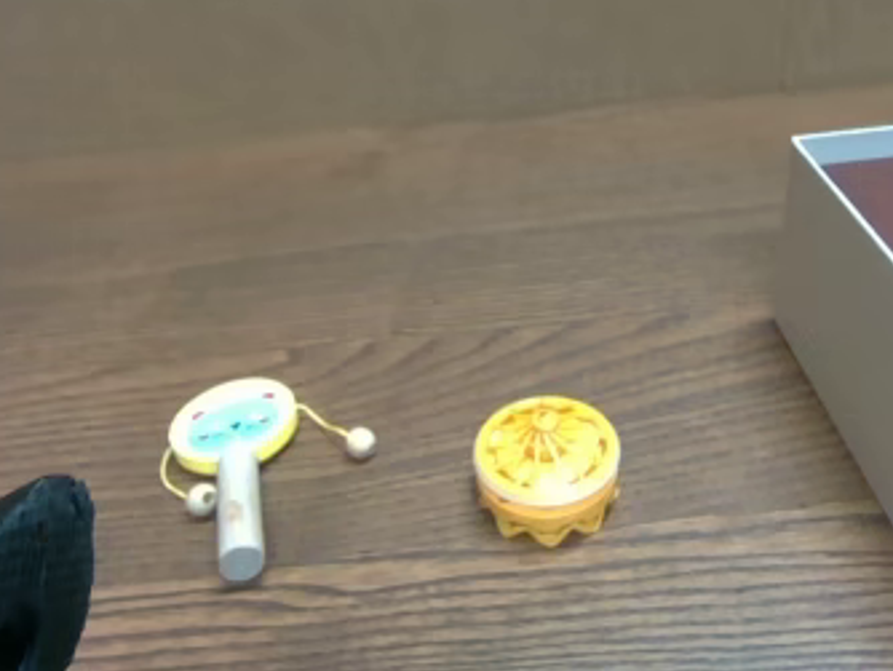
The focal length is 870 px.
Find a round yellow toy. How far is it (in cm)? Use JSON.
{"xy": [546, 453], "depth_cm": 30.5}
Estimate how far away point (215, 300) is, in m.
0.441
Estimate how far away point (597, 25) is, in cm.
59.4
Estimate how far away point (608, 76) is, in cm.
61.4
